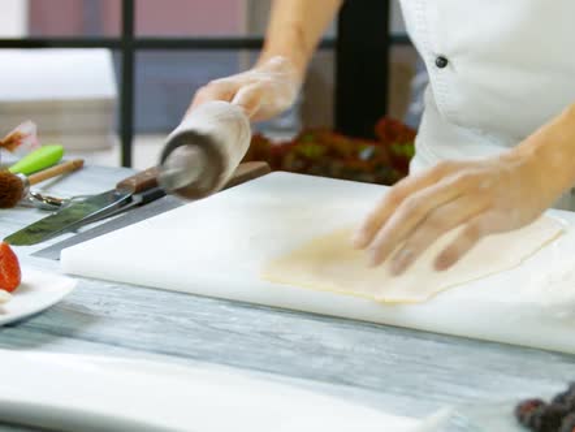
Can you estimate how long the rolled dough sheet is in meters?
0.27

